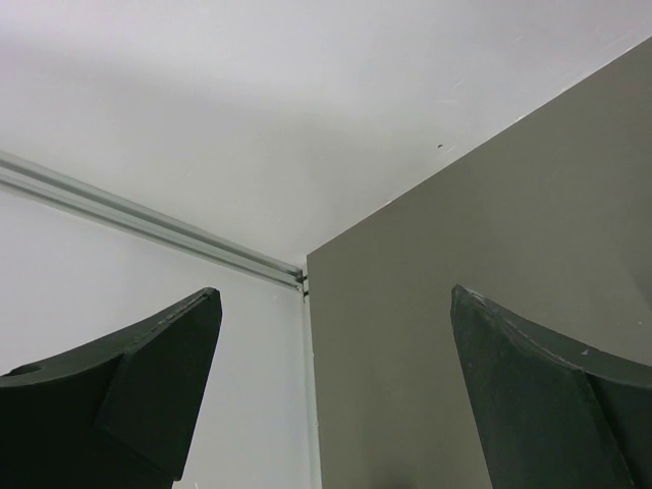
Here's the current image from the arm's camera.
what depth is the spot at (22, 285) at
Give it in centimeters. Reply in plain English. Along the camera's viewing axis, the spot at (22, 285) is 42.6cm out.
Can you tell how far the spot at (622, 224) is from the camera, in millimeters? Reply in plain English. From where the picture was taken, the spot at (622, 224) is about 354mm away.
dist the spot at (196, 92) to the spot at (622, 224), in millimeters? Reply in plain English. The real-world distance between the spot at (196, 92) and the spot at (622, 224) is approximately 429mm.
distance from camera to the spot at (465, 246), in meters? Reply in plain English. Measured from the camera, the spot at (465, 246) is 0.464m away.
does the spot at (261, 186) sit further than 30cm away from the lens yes
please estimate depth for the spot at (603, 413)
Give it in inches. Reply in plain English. Seen from the camera, the spot at (603, 413) lies at a depth of 2.5in.
